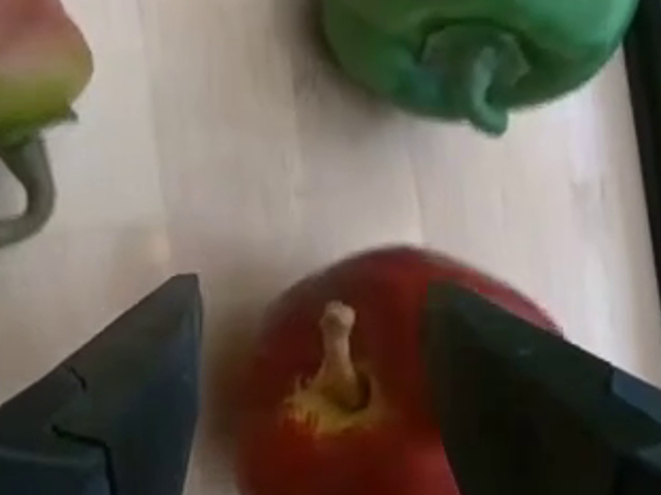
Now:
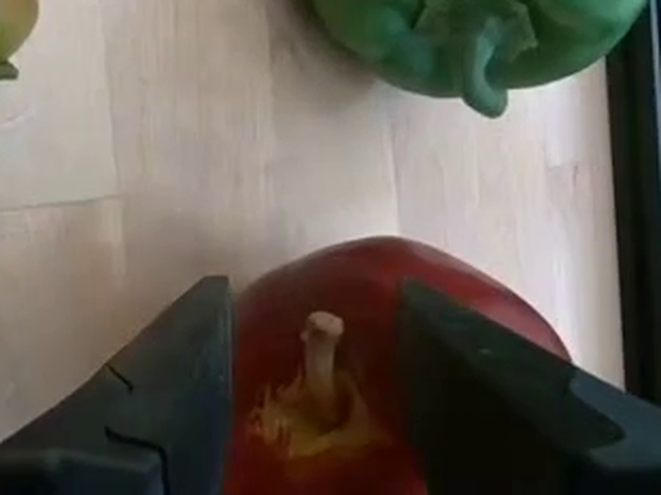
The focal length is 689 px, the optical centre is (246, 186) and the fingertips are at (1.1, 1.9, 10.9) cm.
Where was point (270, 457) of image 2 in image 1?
[301, 438]
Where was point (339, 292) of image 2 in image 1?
[357, 291]
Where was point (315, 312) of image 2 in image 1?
[328, 303]
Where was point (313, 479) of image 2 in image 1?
[337, 454]
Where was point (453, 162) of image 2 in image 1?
[474, 181]
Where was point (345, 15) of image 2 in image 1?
[358, 56]
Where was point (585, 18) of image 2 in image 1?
[570, 43]
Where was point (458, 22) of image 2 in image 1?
[456, 54]
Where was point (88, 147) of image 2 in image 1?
[139, 178]
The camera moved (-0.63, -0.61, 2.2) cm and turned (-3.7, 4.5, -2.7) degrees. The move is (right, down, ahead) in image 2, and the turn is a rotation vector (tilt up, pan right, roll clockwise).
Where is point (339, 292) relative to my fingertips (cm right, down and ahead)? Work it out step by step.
In image 1: (357, 291)
Lens distortion: small
Corrected for the turn = (357, 291) rotated by (3.7, -4.5, 2.7) degrees = (297, 249)
Shift in y = 249 − 292 = -43 px
Pixels from centre = 249 − 186 = 63 px
Depth = (focal length × move down − pixels from centre × move ahead) ÷ shift = (689 × (-0.61) − 63 × 2.2) ÷ (-43) = (-420.29 − 138.6) ÷ (-43) = -558.89 ÷ (-43) = 13.0 cm
Right of the camera = (x − centre x) × depth ÷ focal length = (339 − 246) × 13.0 ÷ 689 = 1.8 cm
Down from the camera = (y − centre y) × depth ÷ focal length = (292 − 186) × 13.0 ÷ 689 = 2.0 cm
Offset = (right, down, depth) − fingertips = (1.8, 2.0, 13.0) − (1.1, 1.9, 10.9) = (0.7, 0.1, 2.1) cm
If I closed now, would that point be between the fingertips? no
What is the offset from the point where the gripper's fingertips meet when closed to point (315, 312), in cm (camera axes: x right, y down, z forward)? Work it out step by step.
In image 1: (328, 303)
Lens distortion: small
Corrected for the turn = (328, 303) rotated by (3.7, -4.5, 2.7) degrees = (269, 260)
Shift in y = 260 − 312 = -52 px
Pixels from centre = 260 − 186 = 74 px
Depth = (focal length × move down − pixels from centre × move ahead) ÷ shift = (689 × (-0.61) − 74 × 2.2) ÷ (-52) = (-420.29 − 162.8) ÷ (-52) = -583.09 ÷ (-52) = 11.2 cm
Right of the camera = (x − centre x) × depth ÷ focal length = (315 − 246) × 11.2 ÷ 689 = 1.1 cm
Down from the camera = (y − centre y) × depth ÷ focal length = (312 − 186) × 11.2 ÷ 689 = 2.0 cm
Offset = (right, down, depth) − fingertips = (1.1, 2.0, 11.2) − (1.1, 1.9, 10.9) = (0.0, 0.1, 0.3) cm
If I closed now, would that point be between the fingertips? yes
